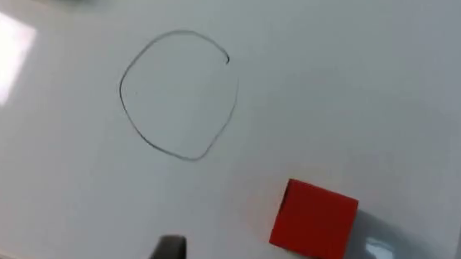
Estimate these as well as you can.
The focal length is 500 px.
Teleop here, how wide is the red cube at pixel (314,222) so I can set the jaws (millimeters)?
48 mm

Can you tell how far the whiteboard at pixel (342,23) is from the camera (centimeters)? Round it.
43 cm

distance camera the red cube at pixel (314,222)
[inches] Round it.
13 in

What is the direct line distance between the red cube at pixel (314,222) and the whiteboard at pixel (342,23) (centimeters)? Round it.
18 cm

